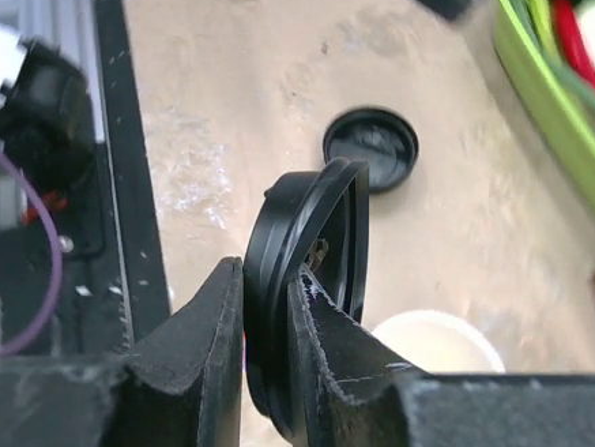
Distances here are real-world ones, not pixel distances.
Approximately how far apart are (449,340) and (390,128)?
27.2cm

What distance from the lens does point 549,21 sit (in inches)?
22.75

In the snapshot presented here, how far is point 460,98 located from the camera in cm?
60.0

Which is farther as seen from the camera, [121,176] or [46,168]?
[121,176]

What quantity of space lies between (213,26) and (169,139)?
17.2 centimetres

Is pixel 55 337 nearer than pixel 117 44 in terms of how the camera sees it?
Yes

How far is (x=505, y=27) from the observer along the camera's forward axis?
1.866 ft

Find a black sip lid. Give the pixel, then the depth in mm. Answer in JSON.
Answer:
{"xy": [335, 240], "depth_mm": 178}

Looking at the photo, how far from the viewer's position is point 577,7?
577mm

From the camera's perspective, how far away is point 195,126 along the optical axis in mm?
573

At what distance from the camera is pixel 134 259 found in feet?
1.645

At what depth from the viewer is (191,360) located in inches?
3.11

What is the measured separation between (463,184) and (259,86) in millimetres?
245

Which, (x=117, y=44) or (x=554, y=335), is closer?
(x=554, y=335)

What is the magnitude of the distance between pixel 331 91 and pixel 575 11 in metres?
0.271

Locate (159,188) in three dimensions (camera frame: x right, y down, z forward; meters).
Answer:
(-0.140, -0.035, 0.536)

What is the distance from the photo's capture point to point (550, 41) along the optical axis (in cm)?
56.8

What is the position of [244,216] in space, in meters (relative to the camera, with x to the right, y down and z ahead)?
(-0.053, -0.008, 0.525)
